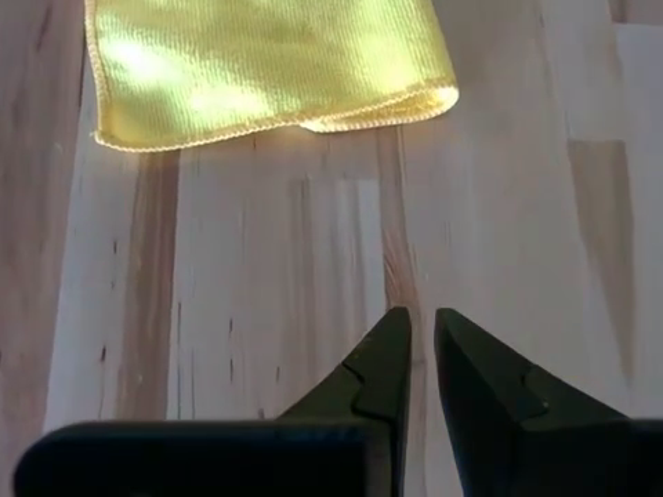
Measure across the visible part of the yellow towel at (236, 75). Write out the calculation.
Actual size ≈ 15.8 cm
Edges: (94, 75), (453, 75)
Apparent size = 453 - 94 = 359 px
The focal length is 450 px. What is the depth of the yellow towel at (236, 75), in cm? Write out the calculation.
Depth = focal length * actual size / apparent size = 450 * 15.8 / 359 = 19.8 cm
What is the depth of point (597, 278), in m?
0.203
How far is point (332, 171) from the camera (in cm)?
20.2
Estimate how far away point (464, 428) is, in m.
0.080
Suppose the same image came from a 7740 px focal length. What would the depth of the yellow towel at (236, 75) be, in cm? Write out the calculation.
Depth = focal length * actual size / apparent size = 7740 * 15.8 / 359 = 340.6 cm
